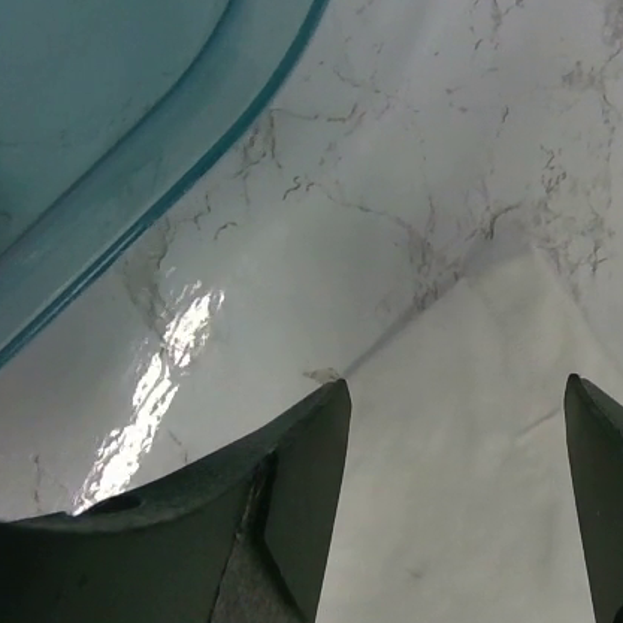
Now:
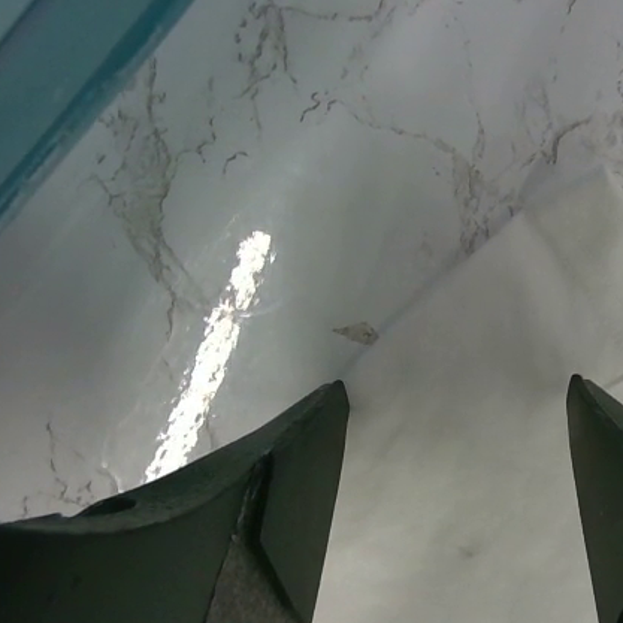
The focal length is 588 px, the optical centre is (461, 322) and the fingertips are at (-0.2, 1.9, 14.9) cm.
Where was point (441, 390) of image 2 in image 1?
[394, 428]
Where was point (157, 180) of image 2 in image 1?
[157, 243]
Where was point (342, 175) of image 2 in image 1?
[316, 243]
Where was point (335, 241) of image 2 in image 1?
[307, 297]
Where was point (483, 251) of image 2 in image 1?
[432, 309]
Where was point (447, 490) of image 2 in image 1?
[398, 518]
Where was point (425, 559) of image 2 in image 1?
[378, 581]
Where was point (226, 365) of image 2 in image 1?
[204, 402]
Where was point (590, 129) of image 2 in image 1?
[520, 212]
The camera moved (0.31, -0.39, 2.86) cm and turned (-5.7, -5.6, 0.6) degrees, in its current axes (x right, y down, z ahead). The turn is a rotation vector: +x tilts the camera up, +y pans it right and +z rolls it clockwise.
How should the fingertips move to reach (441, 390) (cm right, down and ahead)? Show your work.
Same point in image 1: (394, 428)
Lens distortion: small
Without the rotation = (394, 428) rotated by (5.7, 5.6, -0.6) degrees = (453, 368)
Parallax in y = 368 − 390 = -22 px
Pixels from centre = 368 − 322 = 46 px
Depth = (focal length × move down − pixels from centre × move ahead) ÷ parallax = (588 × (-0.39) − 46 × 2.86) ÷ (-22) = (-229.32 − 131.56) ÷ (-22) = -360.88 ÷ (-22) = 16.4 cm
Right of the camera = (x − centre x) × depth ÷ focal length = (441 − 461) × 16.4 ÷ 588 = -0.6 cm
Down from the camera = (y − centre y) × depth ÷ focal length = (390 − 322) × 16.4 ÷ 588 = 1.9 cm
From the fingertips = (right, down, depth) − fingertips = (-0.6, 1.9, 16.4) − (-0.2, 1.9, 14.9) = (-0.4, 0.0, 1.5) cm
Between the fingers? maybe
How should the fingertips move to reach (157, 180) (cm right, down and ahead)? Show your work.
Same point in image 1: (157, 243)
Lens distortion: small
Without the rotation = (157, 243) rotated by (5.7, 5.6, -0.6) degrees = (221, 190)
Parallax in x = 221 − 157 = 64 px
Pixels from centre = 221 − 461 = -240 px
Depth = (focal length × move right − pixels from centre × move ahead) ÷ parallax = (588 × 0.31 − (-240) × 2.86) ÷ 64 = (182.28 − (-686.4)) ÷ 64 = 868.68 ÷ 64 = 13.6 cm
Right of the camera = (x − centre x) × depth ÷ focal length = (157 − 461) × 13.6 ÷ 588 = -7.0 cm
Down from the camera = (y − centre y) × depth ÷ focal length = (180 − 322) × 13.6 ÷ 588 = -3.3 cm
From the fingertips = (right, down, depth) − fingertips = (-7.0, -3.3, 13.6) − (-0.2, 1.9, 14.9) = (-6.8, -5.2, -1.3) cm
Between the fingers? no
